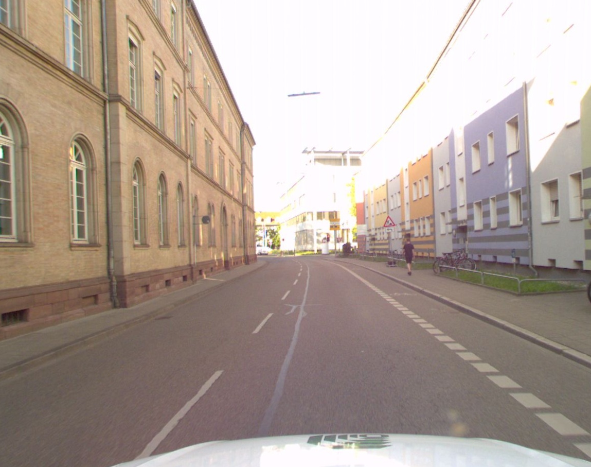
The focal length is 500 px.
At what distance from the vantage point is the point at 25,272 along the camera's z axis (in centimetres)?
1079

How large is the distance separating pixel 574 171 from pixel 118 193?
1316cm

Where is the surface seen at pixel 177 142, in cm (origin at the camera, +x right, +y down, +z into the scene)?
(-517, -400, 2318)

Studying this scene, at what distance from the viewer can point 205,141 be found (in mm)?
30802

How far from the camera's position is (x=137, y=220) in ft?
56.5

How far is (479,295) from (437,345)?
259 inches

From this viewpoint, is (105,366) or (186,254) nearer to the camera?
(105,366)

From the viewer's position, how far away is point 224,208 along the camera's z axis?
38.2m

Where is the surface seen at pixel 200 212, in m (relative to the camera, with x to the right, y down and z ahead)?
(-5.14, -1.16, 28.64)

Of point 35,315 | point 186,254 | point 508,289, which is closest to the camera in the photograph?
point 35,315

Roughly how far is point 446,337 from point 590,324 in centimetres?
271

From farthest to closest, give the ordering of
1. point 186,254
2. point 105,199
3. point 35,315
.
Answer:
point 186,254
point 105,199
point 35,315

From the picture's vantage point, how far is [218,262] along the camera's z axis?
110ft

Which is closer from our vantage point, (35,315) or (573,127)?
(35,315)

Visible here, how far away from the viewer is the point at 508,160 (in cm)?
1884

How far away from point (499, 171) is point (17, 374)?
1816 cm

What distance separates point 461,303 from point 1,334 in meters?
9.95

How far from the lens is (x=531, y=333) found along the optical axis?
8011 millimetres

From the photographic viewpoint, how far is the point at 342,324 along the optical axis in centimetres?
1006

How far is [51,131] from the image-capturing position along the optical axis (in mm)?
12009

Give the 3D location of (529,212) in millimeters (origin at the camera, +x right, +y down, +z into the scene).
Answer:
(8254, -732, 16812)

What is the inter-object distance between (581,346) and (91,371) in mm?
7069

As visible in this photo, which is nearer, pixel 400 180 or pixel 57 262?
pixel 57 262
